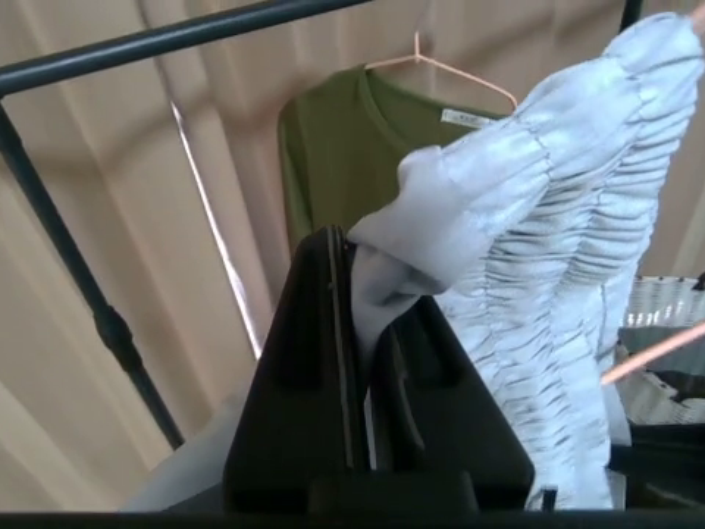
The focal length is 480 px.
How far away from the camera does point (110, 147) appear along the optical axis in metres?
0.613

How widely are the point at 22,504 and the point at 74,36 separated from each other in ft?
3.095

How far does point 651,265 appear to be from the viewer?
137.6 cm

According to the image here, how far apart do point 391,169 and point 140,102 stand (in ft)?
1.050

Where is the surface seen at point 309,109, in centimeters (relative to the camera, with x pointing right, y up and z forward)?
(-5.7, 19.5, 60.2)

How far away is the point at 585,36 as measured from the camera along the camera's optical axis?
826mm

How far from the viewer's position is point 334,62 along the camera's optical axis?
65.6 centimetres

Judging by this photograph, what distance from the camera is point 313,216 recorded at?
0.718 m

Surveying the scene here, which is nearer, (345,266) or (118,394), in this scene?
(345,266)

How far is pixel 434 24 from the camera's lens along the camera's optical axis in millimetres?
680

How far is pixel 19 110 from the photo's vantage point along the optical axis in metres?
0.528

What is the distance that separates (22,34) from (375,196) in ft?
1.492

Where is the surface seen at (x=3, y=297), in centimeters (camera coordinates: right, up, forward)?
(-51.2, -4.8, 66.0)

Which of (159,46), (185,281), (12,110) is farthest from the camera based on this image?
(185,281)

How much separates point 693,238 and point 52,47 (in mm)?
1544

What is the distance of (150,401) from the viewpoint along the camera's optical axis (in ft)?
2.039

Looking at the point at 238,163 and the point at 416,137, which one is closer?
the point at 416,137

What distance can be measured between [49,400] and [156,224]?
0.382 metres

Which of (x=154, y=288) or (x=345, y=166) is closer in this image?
(x=345, y=166)

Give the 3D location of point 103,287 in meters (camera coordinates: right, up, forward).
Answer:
(-0.382, -0.034, 0.704)

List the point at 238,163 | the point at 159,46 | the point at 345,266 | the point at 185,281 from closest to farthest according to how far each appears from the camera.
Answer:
the point at 345,266 → the point at 159,46 → the point at 238,163 → the point at 185,281

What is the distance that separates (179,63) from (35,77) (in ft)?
0.647

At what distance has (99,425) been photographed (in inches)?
35.12
